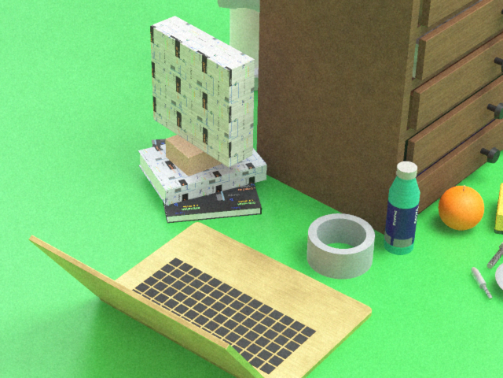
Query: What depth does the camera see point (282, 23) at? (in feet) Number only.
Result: 6.1
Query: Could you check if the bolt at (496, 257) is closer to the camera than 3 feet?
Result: no
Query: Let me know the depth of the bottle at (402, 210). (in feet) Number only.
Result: 6.0
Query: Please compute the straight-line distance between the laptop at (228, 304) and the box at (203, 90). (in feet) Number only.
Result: 1.1
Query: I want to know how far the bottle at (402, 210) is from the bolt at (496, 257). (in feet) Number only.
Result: 0.5
